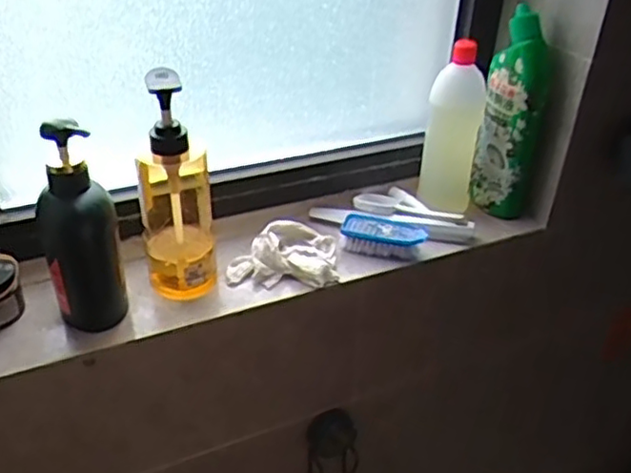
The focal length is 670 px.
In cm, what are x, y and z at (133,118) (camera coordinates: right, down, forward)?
(-18.7, -12.1, 68.7)

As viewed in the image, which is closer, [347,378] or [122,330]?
[122,330]

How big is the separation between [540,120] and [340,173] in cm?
23.9

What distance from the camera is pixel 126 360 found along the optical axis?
2.077ft

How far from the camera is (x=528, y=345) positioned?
101.4 cm

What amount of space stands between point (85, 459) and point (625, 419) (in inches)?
38.13

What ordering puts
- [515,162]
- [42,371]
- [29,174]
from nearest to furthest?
1. [42,371]
2. [29,174]
3. [515,162]

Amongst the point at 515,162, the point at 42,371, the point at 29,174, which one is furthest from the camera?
the point at 515,162

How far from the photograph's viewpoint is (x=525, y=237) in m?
0.821

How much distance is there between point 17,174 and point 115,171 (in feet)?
0.341

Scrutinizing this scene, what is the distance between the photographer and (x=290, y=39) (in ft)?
2.304

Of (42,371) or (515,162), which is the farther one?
(515,162)

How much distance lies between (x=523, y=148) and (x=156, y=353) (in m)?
0.472

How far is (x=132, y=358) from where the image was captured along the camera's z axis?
635 millimetres

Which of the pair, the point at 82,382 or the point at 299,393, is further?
the point at 299,393

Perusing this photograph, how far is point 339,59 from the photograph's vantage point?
2.423 ft

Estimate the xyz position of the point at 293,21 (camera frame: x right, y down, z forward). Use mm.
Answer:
(-23, -224, 696)

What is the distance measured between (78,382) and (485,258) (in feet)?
1.568

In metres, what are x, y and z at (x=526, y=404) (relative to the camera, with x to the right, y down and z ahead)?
(0.354, 0.282, 1.120)

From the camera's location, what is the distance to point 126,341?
2.057ft

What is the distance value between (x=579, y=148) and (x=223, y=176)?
41.6 centimetres

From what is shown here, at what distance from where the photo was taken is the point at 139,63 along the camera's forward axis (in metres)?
0.652

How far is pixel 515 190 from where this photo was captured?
81.6 cm
